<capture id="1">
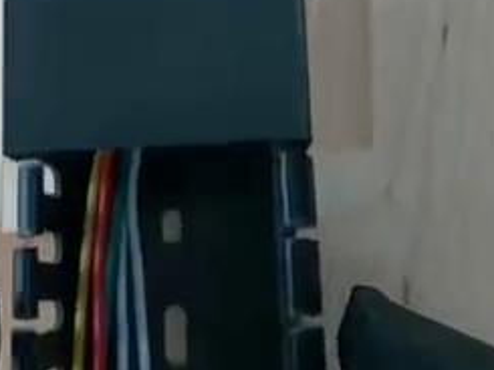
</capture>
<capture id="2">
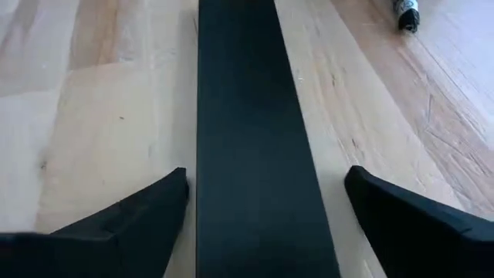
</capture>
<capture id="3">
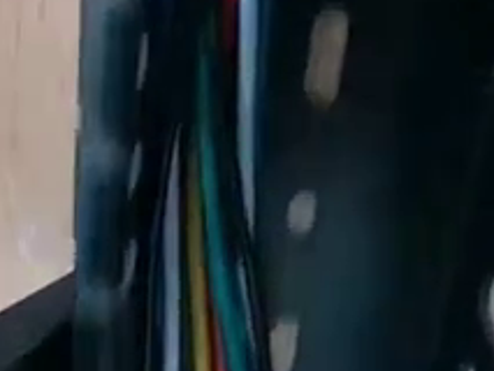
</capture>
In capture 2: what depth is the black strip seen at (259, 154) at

around 95 mm

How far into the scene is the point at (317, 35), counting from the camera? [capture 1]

around 167 mm

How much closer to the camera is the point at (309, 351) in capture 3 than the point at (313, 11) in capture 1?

44 mm

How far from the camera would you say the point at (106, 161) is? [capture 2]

around 106 mm

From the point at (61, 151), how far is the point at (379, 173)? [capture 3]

around 50 mm

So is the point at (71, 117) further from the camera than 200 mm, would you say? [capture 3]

no

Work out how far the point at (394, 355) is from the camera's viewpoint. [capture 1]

around 93 mm

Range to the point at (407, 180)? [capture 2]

around 104 mm

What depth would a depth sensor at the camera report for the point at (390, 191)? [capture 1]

around 163 mm

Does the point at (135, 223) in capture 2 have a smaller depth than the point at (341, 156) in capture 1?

yes

